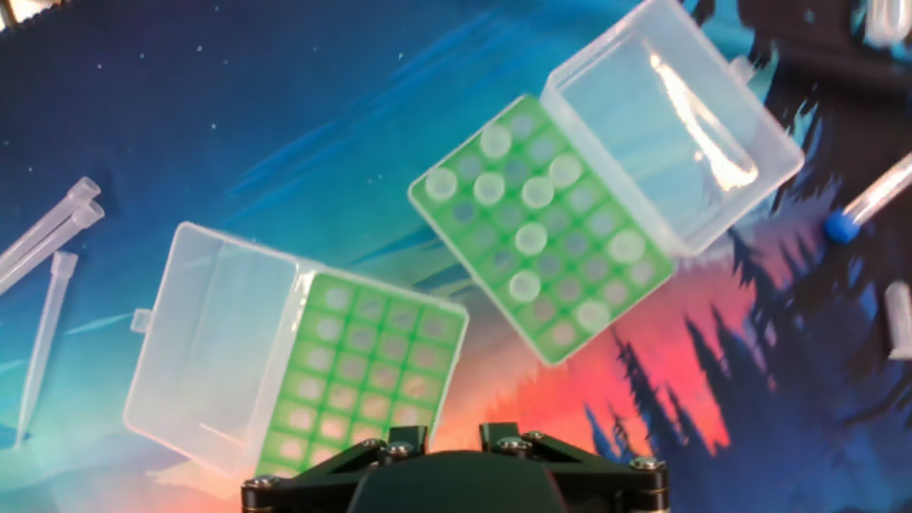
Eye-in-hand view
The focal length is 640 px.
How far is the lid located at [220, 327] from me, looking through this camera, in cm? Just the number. 47.6
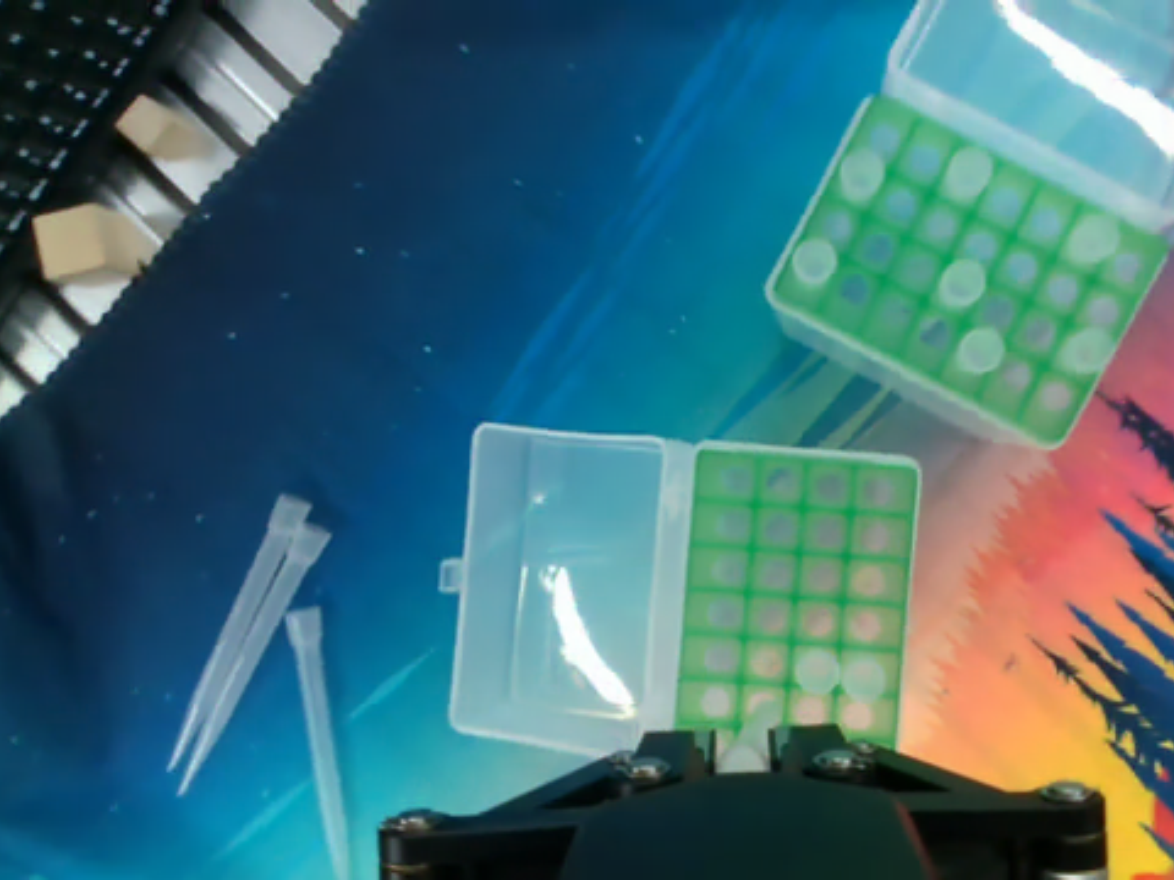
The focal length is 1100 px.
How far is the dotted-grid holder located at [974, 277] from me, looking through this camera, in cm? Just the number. 39.7
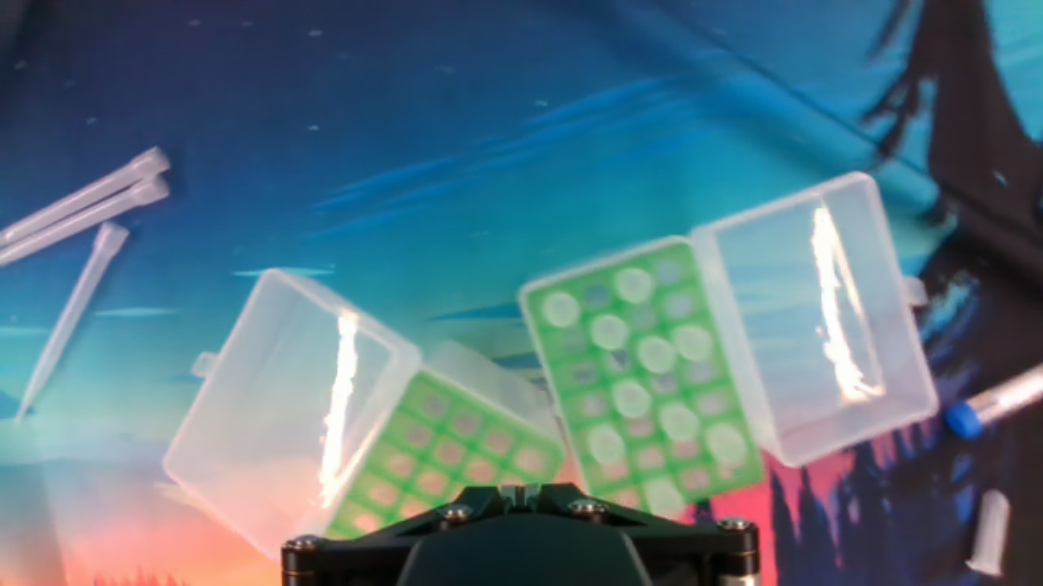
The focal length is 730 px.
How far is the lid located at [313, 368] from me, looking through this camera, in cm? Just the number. 48.7
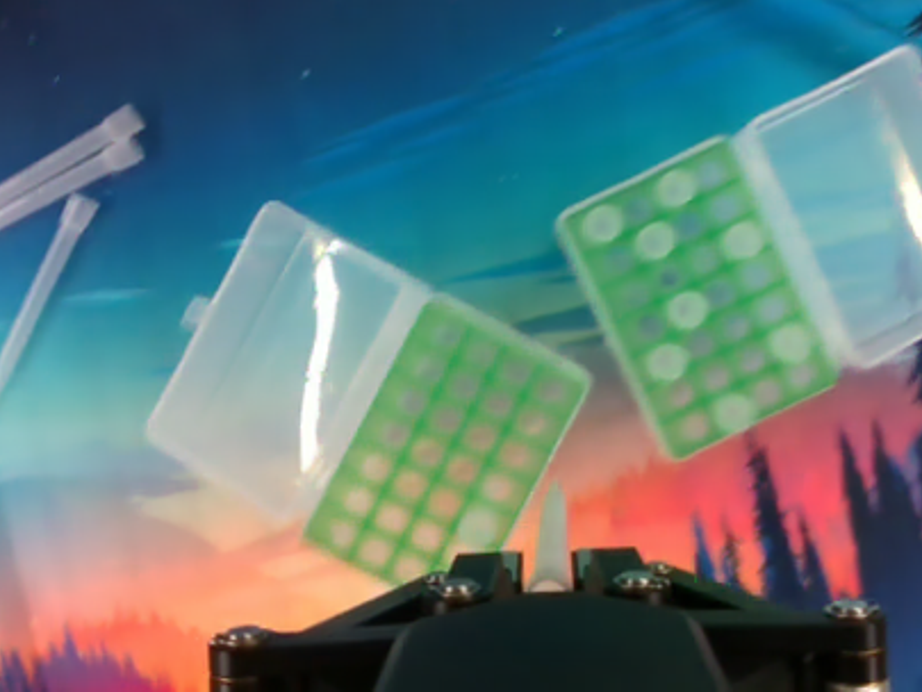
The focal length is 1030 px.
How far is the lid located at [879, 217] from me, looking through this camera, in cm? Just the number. 59.9
